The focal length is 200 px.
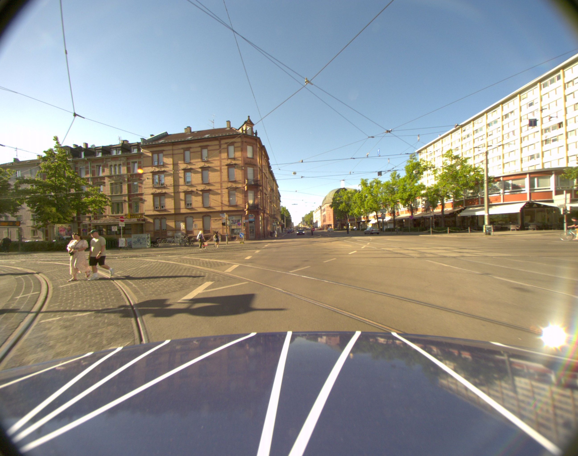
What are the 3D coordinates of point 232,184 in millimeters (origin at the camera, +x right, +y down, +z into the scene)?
(-9040, -7126, 31949)

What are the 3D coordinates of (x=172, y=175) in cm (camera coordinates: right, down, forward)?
(-1995, -929, 3438)

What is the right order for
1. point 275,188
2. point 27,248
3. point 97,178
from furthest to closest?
point 275,188 > point 97,178 > point 27,248

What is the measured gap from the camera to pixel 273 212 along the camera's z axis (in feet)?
174

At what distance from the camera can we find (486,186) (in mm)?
25039

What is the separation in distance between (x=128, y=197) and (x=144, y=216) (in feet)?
14.6

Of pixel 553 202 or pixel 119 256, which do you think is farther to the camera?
pixel 553 202

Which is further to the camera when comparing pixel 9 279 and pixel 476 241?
pixel 476 241

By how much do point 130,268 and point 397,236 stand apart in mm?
16572

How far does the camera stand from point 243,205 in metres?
31.8

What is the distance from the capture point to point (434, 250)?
8.05m

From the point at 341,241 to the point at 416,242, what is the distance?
4.05m

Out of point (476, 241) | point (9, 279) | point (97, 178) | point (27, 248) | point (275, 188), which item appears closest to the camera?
point (9, 279)

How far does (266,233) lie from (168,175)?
1926cm

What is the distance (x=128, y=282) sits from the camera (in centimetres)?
674

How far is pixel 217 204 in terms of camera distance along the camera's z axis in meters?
32.6

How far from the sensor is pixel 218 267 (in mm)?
9039

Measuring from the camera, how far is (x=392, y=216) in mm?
55840

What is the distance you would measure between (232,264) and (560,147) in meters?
80.0

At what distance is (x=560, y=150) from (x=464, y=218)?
32873 mm

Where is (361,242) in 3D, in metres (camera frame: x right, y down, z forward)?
(3.98, 0.69, 11.29)

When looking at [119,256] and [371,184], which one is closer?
[119,256]

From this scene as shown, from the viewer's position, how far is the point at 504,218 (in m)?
32.3
